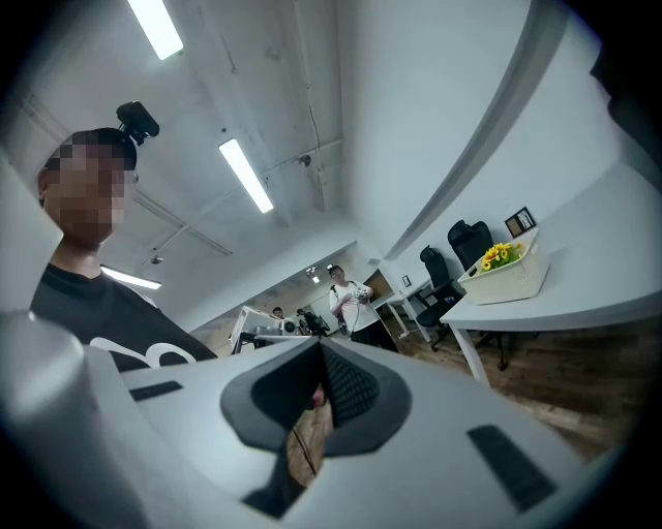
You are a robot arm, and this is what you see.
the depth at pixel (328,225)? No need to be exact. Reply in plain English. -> Pixel (328,225) sits 320 cm from the camera.
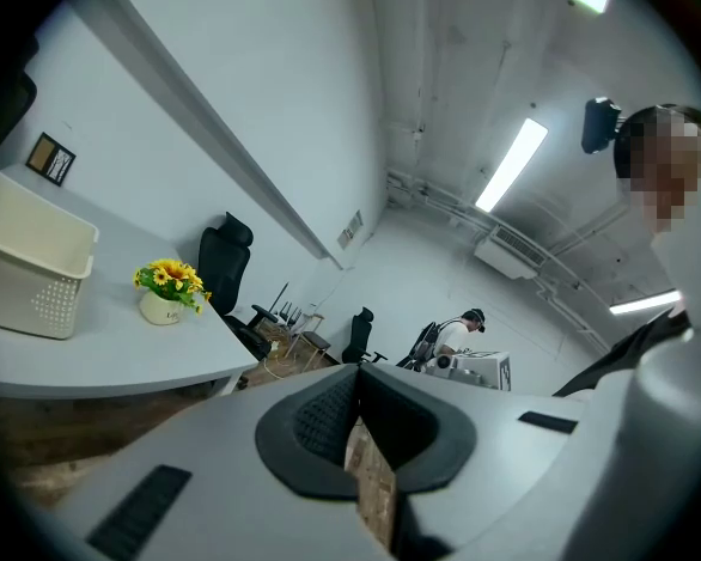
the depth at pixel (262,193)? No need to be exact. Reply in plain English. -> Pixel (262,193) sits 119 cm from the camera.
